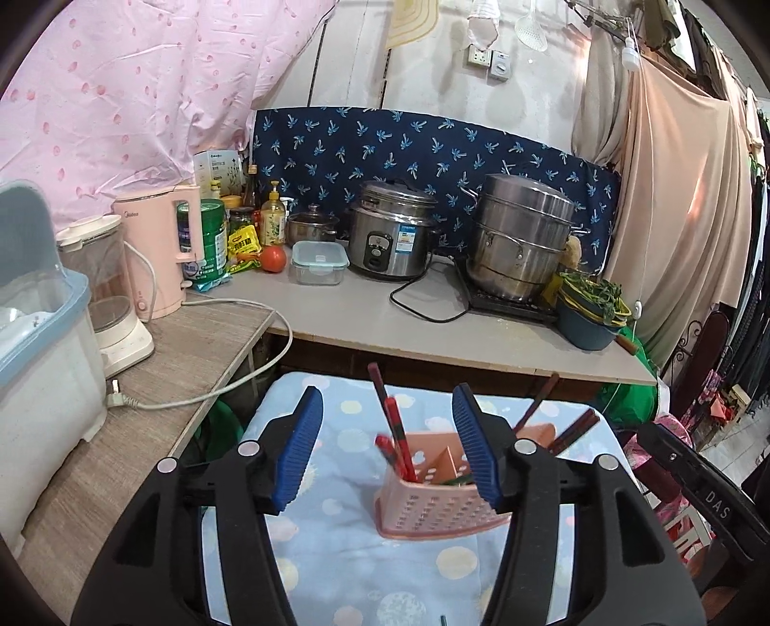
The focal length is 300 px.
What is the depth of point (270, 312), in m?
0.557
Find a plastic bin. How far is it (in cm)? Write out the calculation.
Position in the image: (316, 261)
Endpoints: (291, 262), (348, 264)
Apparent span = √((348 − 291)² + (264 − 262)²) = 57 px
Real span ≈ 14.7 cm
Depth = focal length × real span / apparent span = 300 × 14.7 / 57 = 77.4 cm
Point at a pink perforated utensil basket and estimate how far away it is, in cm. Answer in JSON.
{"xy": [426, 509], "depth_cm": 24.1}
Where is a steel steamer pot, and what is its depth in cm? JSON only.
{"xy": [522, 220], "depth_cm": 65.3}
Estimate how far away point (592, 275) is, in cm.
90.0
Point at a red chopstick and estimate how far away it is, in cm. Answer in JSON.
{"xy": [391, 407], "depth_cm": 19.7}
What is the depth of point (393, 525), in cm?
26.3
